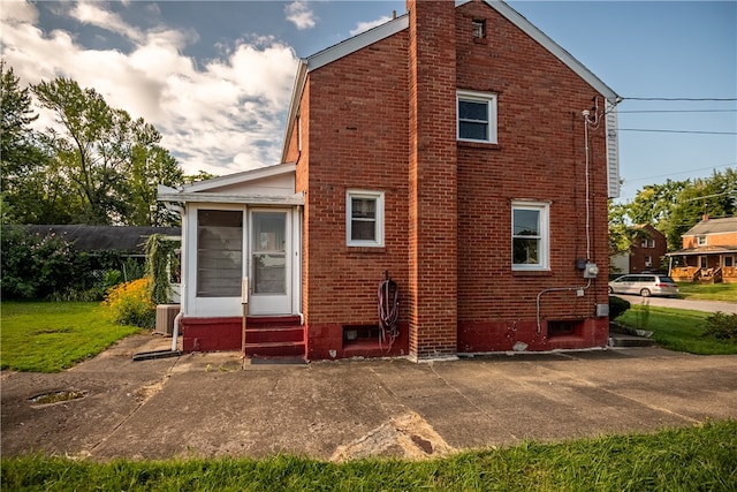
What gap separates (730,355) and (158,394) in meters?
10.8

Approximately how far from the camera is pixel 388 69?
779 centimetres

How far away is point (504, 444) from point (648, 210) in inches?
2605

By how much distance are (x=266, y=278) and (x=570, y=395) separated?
5.89 metres

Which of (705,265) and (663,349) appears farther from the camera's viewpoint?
(705,265)

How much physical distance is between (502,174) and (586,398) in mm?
4577

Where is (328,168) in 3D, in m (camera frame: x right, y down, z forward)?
(-0.75, -1.46, 7.40)

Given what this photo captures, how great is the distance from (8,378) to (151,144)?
42710 mm

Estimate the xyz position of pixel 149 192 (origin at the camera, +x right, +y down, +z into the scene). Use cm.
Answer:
(-2393, -578, 4269)

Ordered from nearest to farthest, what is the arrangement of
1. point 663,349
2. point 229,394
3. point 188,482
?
point 188,482 → point 229,394 → point 663,349

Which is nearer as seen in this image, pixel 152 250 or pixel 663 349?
pixel 663 349

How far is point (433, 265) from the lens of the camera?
7.35 metres

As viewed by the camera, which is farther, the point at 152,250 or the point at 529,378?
the point at 152,250

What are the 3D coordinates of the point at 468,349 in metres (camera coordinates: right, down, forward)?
(1.98, 2.06, 7.78)

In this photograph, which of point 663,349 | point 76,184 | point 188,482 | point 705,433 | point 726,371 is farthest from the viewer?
point 76,184

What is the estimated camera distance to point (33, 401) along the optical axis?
5.01 metres

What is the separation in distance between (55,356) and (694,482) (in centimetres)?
923

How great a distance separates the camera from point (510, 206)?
8.21 m

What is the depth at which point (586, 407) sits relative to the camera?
16.0 feet

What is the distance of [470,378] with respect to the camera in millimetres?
6117

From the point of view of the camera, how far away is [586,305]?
8570 millimetres

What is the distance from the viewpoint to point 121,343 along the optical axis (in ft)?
28.2

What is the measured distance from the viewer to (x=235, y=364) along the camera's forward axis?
681 cm
